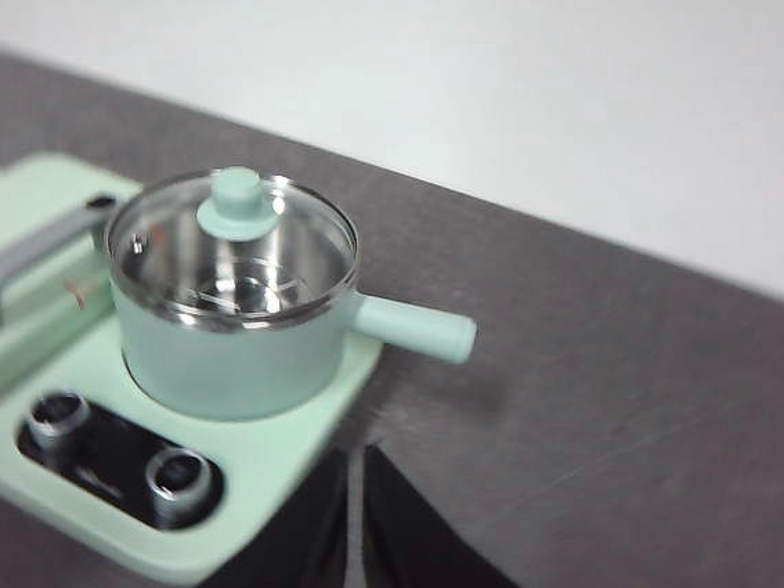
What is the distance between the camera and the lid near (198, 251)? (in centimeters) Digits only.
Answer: 43.7
